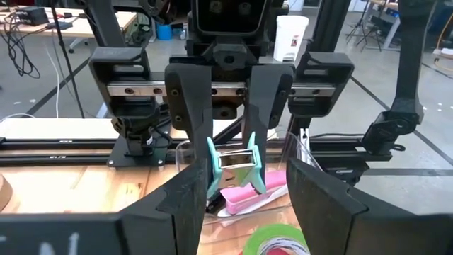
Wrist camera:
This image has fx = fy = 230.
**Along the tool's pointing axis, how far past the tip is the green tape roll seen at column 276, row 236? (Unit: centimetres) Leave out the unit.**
17.0

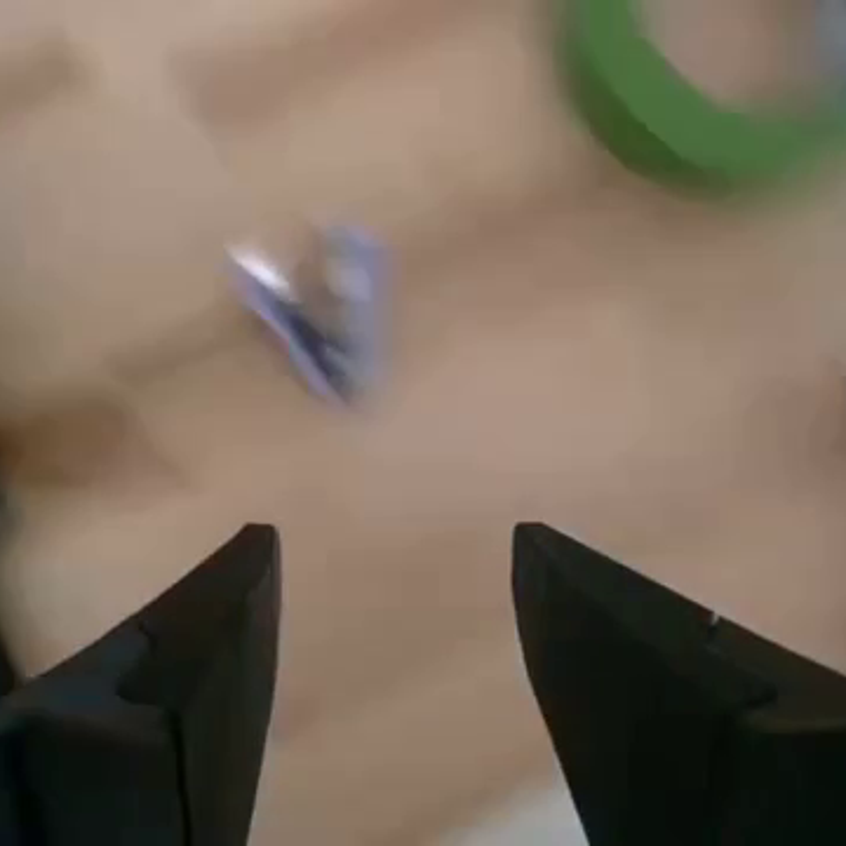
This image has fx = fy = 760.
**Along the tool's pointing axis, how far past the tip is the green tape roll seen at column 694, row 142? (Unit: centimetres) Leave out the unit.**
17.7

